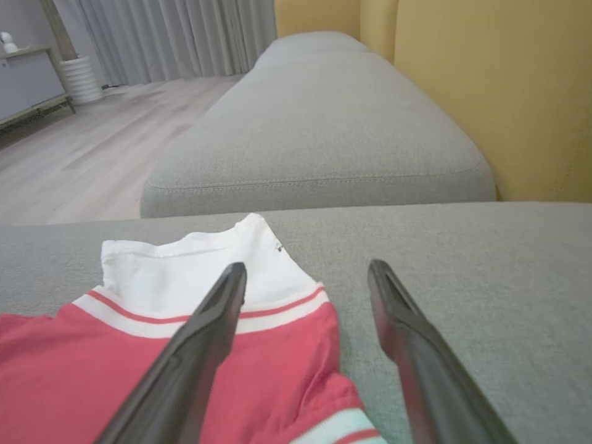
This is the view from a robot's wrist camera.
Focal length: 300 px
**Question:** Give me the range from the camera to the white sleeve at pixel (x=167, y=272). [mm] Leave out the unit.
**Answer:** 210

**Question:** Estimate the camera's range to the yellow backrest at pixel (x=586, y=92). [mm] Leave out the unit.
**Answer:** 329

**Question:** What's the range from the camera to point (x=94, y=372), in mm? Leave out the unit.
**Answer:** 147

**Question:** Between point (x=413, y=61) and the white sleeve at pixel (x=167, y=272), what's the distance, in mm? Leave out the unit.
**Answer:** 1045

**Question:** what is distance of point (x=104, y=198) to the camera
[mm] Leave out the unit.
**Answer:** 1210

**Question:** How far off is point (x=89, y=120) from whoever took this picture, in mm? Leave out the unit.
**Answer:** 2271

